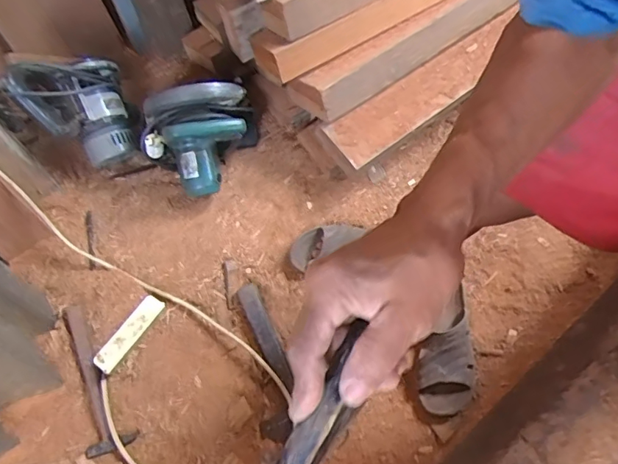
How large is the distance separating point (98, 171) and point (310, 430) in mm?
909

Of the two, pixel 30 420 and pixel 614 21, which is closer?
pixel 614 21

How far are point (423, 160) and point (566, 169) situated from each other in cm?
67.4

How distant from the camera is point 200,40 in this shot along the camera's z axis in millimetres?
1078

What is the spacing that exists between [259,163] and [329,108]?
0.206 m

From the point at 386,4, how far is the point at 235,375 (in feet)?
2.662

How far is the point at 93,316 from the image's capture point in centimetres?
96.7

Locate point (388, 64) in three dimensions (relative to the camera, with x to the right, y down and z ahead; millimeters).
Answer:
(165, -348, 1045)

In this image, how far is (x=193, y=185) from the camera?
3.345 feet

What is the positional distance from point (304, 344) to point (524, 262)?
95.1cm

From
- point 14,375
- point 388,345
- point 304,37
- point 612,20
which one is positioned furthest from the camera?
point 304,37

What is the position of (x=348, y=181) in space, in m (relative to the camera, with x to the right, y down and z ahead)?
(0.086, -0.110, 1.096)

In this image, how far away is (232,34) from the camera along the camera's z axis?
1015 mm

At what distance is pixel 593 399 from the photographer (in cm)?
39.5

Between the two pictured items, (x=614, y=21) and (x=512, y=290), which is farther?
(x=512, y=290)

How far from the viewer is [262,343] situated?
3.249ft

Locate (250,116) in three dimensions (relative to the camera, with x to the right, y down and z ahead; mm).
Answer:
(-131, -260, 1126)

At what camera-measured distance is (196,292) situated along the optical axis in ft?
3.327

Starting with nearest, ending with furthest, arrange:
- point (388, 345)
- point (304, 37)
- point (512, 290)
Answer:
point (388, 345)
point (304, 37)
point (512, 290)

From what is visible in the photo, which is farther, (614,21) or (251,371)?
(251,371)

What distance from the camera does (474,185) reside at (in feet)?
1.029

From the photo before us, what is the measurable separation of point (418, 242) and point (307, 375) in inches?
3.97

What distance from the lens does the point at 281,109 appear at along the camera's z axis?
1.127 metres
